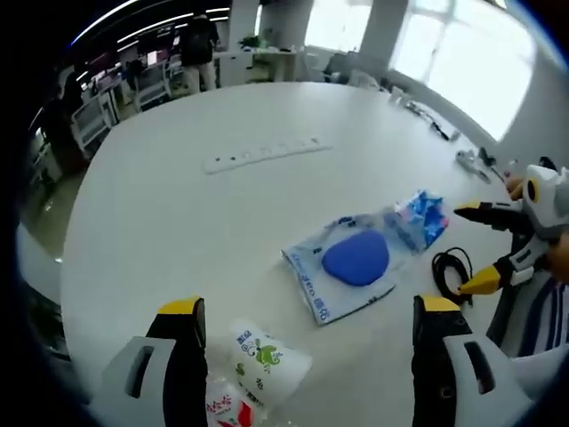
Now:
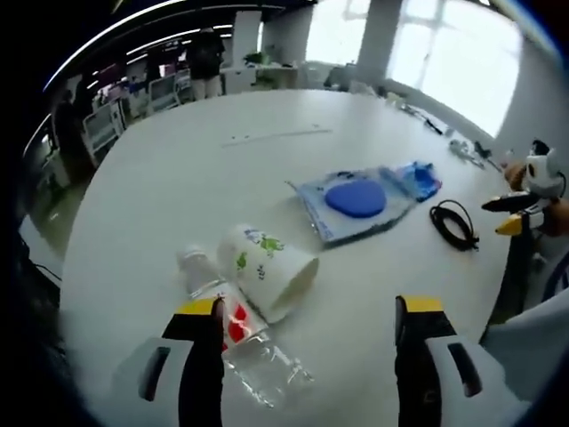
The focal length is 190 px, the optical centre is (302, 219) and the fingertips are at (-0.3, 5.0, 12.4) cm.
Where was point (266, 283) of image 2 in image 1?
[265, 393]
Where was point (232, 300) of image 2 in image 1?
[237, 400]
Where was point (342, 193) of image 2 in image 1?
[342, 254]
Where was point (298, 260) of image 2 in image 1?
[295, 375]
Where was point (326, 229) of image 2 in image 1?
[322, 307]
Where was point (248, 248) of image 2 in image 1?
[244, 360]
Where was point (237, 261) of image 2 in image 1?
[235, 368]
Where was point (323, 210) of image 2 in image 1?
[319, 278]
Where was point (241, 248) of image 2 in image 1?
[237, 357]
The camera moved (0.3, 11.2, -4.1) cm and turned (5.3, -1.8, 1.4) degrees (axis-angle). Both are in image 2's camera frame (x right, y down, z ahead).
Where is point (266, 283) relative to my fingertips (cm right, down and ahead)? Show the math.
Match in image 1: (265, 393)
Lens distortion: too large to triangulate
Depth ~ 13.9 cm
Right of the camera ~ -2.8 cm
Down from the camera ~ 4.9 cm
Offset = (right, down, depth) - fingertips = (-2.8, 4.9, 13.9) - (-0.3, 5.0, 12.4) = (-2.5, -0.1, 1.5) cm
Would closing now pinch that exact spot? maybe
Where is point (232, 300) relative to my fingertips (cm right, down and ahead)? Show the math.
Match in image 1: (237, 400)
Lens distortion: too large to triangulate
Depth ~ 13.1 cm
Right of the camera ~ -5.5 cm
Down from the camera ~ 6.3 cm
Offset = (right, down, depth) - fingertips = (-5.5, 6.3, 13.1) - (-0.3, 5.0, 12.4) = (-5.2, 1.3, 0.7) cm
Would closing now pinch that exact spot? no
